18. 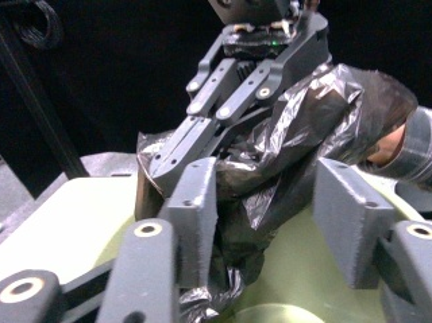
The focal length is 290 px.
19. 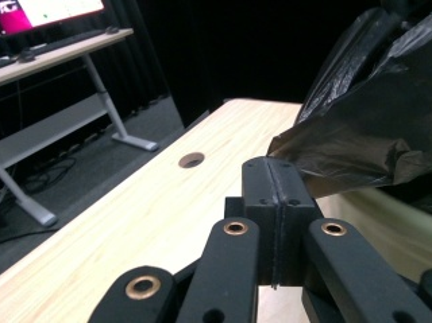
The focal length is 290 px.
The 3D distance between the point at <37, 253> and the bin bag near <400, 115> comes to 50.3 centimetres.
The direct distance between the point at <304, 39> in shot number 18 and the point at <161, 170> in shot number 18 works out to 10.4 centimetres.
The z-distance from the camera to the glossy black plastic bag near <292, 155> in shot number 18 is 14.1 centimetres.
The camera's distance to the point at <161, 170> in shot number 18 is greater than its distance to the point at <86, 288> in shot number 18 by 7.2 centimetres.
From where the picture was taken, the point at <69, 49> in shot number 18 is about 142.6 centimetres away.
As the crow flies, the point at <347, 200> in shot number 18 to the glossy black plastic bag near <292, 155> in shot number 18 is 6.3 centimetres.
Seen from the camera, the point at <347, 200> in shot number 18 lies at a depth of 8.0 centimetres.
